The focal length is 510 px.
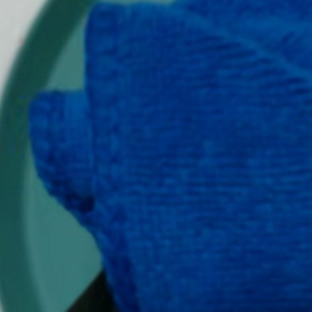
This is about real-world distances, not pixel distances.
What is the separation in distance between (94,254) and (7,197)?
4.4 cm

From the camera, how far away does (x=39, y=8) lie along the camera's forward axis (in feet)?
0.679

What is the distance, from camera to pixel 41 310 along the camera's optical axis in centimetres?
20.6

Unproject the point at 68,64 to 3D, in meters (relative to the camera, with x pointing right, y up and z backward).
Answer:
(-0.035, 0.036, -0.206)

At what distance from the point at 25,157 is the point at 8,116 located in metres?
0.018

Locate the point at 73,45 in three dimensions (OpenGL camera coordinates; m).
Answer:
(-0.033, 0.044, -0.205)

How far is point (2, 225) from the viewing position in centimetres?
21.1

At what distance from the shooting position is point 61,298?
204mm

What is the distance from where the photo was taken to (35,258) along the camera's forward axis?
0.687ft

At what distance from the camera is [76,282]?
0.661 ft

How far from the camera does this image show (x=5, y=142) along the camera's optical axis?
21.3 centimetres

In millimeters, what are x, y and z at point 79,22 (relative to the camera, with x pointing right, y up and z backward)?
(-30, 53, -204)

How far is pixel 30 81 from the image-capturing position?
21.0cm

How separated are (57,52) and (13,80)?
0.84 inches

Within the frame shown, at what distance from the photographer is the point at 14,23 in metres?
0.213
